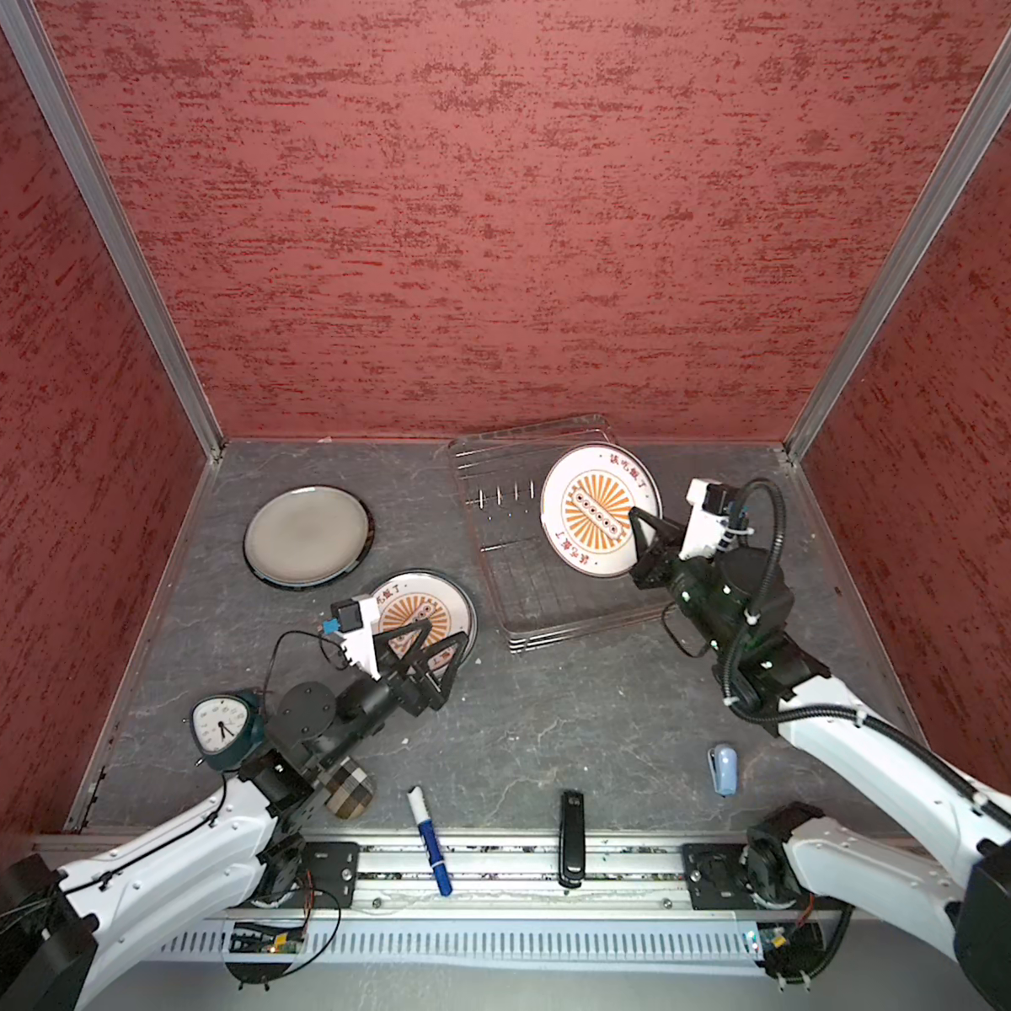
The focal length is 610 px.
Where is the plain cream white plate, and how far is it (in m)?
(304, 537), 1.057 m
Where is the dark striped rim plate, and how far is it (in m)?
(302, 537), 1.055 m
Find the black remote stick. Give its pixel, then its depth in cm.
(571, 806), 78.3 cm
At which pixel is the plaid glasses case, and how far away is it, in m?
(352, 789), 0.786 m
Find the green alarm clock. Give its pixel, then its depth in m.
(233, 724), 0.833 m
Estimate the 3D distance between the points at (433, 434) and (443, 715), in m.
0.600
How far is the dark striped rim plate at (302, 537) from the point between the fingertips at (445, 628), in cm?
41.2
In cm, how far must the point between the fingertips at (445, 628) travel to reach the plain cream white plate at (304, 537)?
41.2
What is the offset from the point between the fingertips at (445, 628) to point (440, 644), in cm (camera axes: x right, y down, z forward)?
-0.2, 0.3, -6.5
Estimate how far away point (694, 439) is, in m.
1.285
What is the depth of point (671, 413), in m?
1.227
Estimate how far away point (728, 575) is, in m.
0.590
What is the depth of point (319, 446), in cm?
124.9
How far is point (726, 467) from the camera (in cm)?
122.7
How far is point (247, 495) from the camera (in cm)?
115.9
